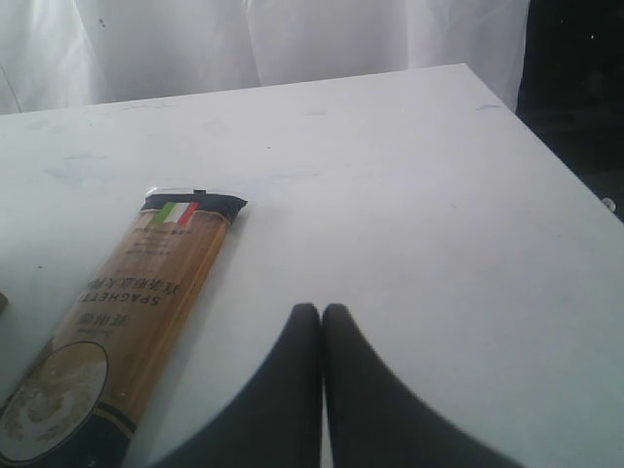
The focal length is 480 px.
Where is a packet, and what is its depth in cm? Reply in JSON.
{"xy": [136, 302], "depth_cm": 32.2}
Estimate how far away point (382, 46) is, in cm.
75.9
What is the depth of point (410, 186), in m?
0.47
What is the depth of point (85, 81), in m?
0.77
